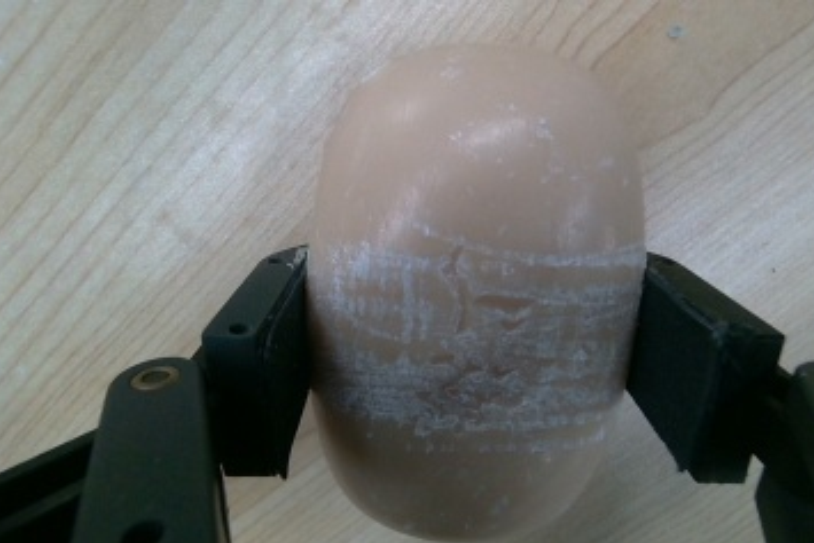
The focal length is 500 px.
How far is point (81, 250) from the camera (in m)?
0.105
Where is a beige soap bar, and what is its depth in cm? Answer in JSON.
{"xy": [478, 257], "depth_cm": 6.3}
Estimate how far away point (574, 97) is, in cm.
6.5
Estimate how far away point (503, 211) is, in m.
0.061
